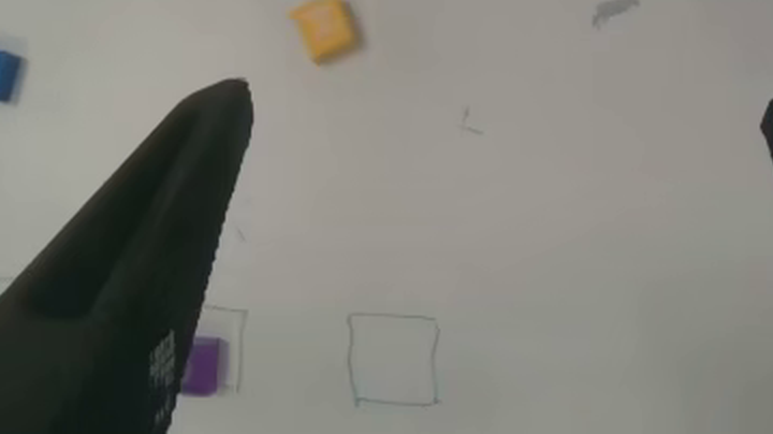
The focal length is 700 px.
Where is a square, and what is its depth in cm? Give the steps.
Position in the image: (321, 16)
Endpoints: (314, 1), (340, 53)
Span in pixels = sqrt((340 - 314)^2 + (53 - 1)^2) = 58 px
Actual span: about 3.4 cm
Depth = focal length * actual span / span in pixels = 700 * 3.4 / 58 = 41.0 cm
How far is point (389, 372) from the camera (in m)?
0.38
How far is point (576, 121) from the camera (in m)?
0.40
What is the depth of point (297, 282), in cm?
39.3
